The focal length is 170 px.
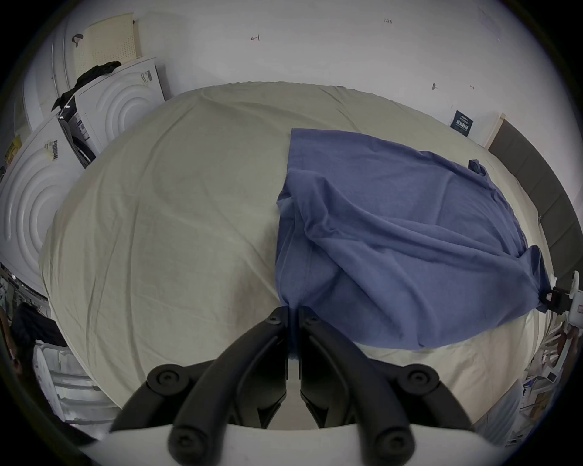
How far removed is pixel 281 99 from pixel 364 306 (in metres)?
0.52

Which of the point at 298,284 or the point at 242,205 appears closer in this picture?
the point at 298,284

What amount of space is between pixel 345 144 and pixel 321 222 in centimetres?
17.2

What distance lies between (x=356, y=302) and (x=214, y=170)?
0.24 metres

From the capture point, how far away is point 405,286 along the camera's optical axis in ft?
0.45

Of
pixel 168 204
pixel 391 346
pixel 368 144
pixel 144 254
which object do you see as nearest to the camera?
pixel 391 346

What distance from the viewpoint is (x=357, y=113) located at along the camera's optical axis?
361mm

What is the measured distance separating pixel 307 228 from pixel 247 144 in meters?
0.19

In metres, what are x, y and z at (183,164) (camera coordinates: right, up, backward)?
(-0.173, 0.110, -0.228)

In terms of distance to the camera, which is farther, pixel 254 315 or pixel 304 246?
pixel 304 246

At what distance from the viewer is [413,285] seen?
0.14m

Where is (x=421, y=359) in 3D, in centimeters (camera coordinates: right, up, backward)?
(13.9, -13.5, -11.7)

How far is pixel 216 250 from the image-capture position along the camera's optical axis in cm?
15.8

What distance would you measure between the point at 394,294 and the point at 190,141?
15.53 inches

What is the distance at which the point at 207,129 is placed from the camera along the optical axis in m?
0.29

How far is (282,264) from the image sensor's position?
14.8cm

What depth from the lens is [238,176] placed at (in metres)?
0.21

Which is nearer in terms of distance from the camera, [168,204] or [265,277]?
[265,277]

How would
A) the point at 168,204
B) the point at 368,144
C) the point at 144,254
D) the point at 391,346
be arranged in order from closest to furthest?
1. the point at 391,346
2. the point at 144,254
3. the point at 168,204
4. the point at 368,144

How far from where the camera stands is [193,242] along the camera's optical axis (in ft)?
0.53

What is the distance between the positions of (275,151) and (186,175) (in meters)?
0.14

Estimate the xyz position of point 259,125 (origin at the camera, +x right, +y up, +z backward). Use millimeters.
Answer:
(-62, 207, -285)

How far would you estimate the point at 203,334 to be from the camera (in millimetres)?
118
